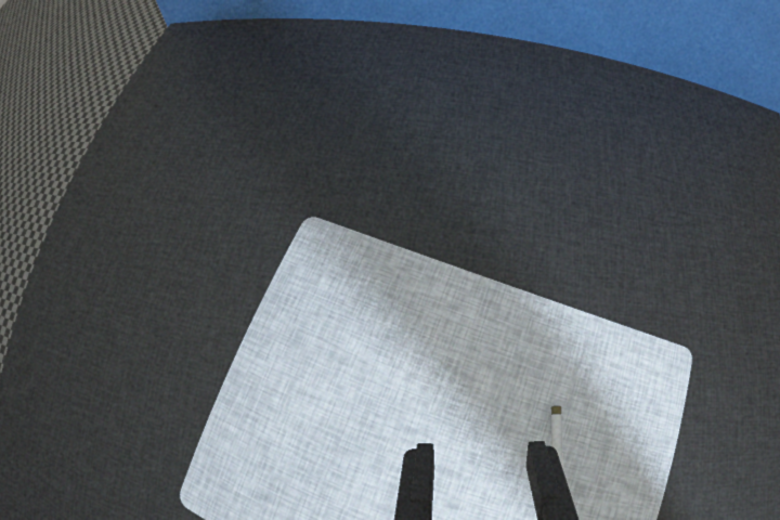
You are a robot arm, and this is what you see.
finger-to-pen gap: 29.3 cm.
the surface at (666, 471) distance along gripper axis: 21.0 cm.
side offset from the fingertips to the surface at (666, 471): Right: 22.2 cm.
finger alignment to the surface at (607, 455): Right: 15.0 cm, then down: 18.9 cm.
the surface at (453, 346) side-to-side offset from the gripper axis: Left: 1.0 cm.
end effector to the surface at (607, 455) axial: 22.2 cm.
